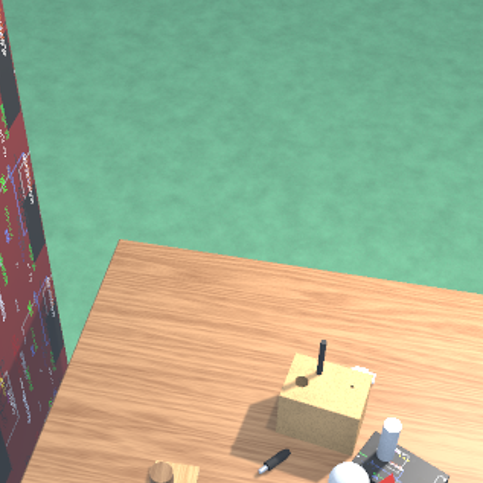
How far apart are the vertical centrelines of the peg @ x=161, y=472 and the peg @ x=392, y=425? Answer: Roughly 24.3 cm.
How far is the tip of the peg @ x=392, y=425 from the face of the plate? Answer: Roughly 5.6 cm.
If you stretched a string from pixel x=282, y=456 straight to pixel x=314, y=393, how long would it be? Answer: Roughly 7.9 cm.
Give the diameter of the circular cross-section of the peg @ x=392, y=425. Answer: Roughly 1.8 cm.
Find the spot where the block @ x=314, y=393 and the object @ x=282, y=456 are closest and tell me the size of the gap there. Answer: Roughly 2.0 cm.
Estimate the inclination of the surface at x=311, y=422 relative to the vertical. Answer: Roughly 0 degrees.
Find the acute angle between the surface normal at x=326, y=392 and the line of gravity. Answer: Roughly 0 degrees.
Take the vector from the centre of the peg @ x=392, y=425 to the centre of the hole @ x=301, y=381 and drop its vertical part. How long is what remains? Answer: Roughly 10.6 cm.
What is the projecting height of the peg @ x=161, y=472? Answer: Roughly 5.0 cm.
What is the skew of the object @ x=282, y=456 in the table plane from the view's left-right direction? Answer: Roughly 40 degrees.
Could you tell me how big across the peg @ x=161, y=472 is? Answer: Roughly 2.4 cm.
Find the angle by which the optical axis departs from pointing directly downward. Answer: Roughly 45 degrees.
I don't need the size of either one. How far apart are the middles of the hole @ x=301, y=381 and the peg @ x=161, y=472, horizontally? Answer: Roughly 18.2 cm.
